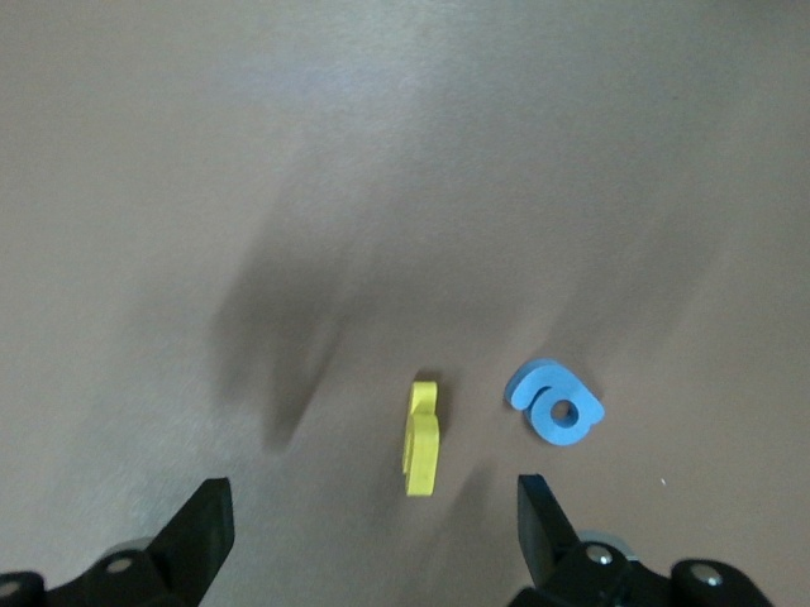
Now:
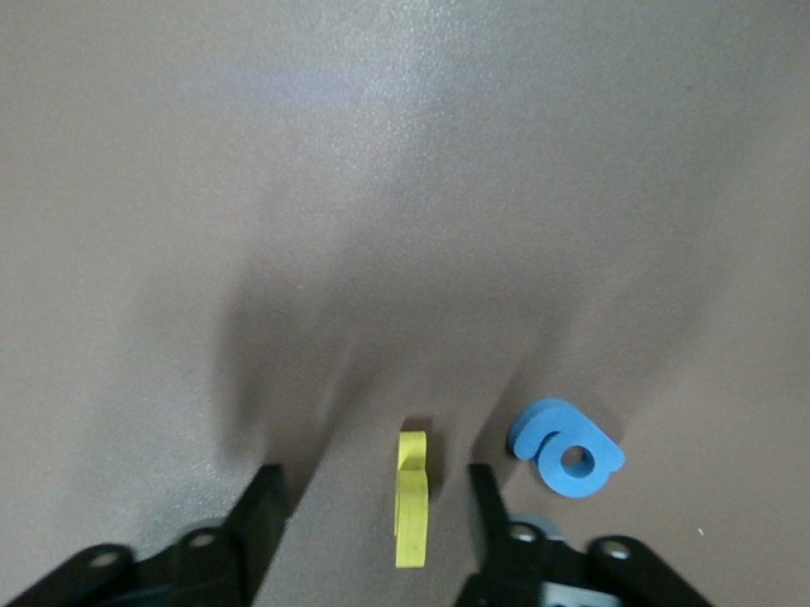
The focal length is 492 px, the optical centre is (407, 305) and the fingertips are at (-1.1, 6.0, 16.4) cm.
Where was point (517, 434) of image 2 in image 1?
[514, 387]
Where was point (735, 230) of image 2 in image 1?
[707, 222]
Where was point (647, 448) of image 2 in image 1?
[623, 405]
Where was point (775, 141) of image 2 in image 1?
[743, 147]
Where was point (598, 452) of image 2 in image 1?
[582, 406]
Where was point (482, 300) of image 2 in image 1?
[490, 270]
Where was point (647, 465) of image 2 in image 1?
[623, 421]
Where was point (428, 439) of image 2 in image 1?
[438, 388]
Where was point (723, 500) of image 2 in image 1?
[684, 455]
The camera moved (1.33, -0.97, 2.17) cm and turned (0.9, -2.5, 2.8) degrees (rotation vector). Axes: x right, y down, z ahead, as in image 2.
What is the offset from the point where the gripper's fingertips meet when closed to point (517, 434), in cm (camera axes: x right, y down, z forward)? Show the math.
In image 1: (514, 387)
Lens distortion: small
With the camera's turn undone = (514, 387) rotated by (-0.9, 2.5, -2.8) degrees = (541, 390)
Shift in y = 390 - 434 = -44 px
Pixels from centre = 390 - 305 = 85 px
Depth = (focal length * move down - pixels from centre * move ahead) / shift = (492 * (-0.97) - 85 * 2.17) / (-44) = (-477.24 - 184.45) / (-44) = -661.69 / (-44) = 15.0 cm
Right of the camera = (x - centre x) * depth / focal length = (517 - 407) * 15.0 / 492 = 3.4 cm
Down from the camera = (y - centre y) * depth / focal length = (434 - 305) * 15.0 / 492 = 3.9 cm
From the fingertips = (right, down, depth) - fingertips = (3.4, 3.9, 15.0) - (-1.1, 6.0, 16.4) = (4.5, -2.1, -1.4) cm
Between the fingers? no
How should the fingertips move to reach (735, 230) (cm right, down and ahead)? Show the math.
In image 1: (707, 222)
Lens distortion: small
With the camera's turn undone = (707, 222) rotated by (-0.9, 2.5, -2.8) degrees = (732, 212)
Shift in y = 212 - 230 = -18 px
Pixels from centre = 212 - 305 = -93 px
Depth = (focal length * move down - pixels from centre * move ahead) / shift = (492 * (-0.97) - (-93) * 2.17) / (-18) = (-477.24 - (-201.81)) / (-18) = -275.43 / (-18) = 15.3 cm
Right of the camera ~ 10.4 cm
Down from the camera ~ -2.4 cm
From the fingertips = (right, down, depth) - fingertips = (10.4, -2.4, 15.3) - (-1.1, 6.0, 16.4) = (11.5, -8.4, -1.1) cm
Between the fingers? no
